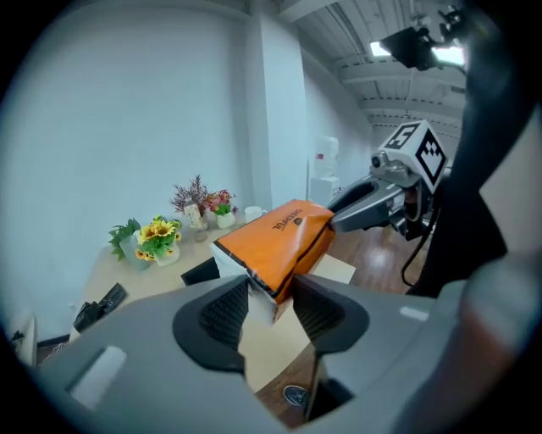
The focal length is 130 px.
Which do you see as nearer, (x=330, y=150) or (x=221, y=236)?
(x=221, y=236)

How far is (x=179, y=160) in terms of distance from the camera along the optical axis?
733 millimetres

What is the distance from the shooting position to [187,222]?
2.393 feet

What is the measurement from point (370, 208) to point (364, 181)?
3.06 inches

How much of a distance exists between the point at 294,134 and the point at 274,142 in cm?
25.3

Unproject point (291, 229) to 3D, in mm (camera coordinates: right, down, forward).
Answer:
(21, 14, 126)

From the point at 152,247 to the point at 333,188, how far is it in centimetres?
158.6

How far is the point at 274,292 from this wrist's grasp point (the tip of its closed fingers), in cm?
2.7

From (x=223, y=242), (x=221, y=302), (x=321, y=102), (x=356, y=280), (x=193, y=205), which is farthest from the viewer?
(x=321, y=102)

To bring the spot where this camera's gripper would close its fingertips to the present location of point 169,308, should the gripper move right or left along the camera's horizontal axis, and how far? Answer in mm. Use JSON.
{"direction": "left", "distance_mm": 54}

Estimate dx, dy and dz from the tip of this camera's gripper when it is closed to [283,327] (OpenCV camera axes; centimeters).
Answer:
(2.2, 21.0, 13.3)

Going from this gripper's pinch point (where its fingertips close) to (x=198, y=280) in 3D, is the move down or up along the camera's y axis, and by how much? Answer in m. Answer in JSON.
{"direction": "down", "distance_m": 0.126}

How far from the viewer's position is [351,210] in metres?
0.144

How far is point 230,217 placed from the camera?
667 mm

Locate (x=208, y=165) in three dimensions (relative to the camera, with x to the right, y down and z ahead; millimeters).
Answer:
(-467, -378, 878)

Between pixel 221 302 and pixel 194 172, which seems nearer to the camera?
pixel 221 302

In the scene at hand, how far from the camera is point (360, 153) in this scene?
10.320 feet

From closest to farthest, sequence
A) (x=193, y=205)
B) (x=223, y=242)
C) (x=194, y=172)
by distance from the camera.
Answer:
(x=223, y=242)
(x=193, y=205)
(x=194, y=172)

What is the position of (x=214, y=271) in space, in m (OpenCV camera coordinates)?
(-0.161, 0.162, 0.336)

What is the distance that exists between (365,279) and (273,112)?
1.812m

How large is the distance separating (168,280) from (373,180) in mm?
619

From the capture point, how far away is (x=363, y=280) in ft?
3.629

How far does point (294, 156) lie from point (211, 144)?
2.310ft

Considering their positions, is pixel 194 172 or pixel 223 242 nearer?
pixel 223 242

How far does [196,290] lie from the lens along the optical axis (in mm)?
61

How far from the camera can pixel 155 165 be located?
635mm

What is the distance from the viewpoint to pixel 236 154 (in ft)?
3.262
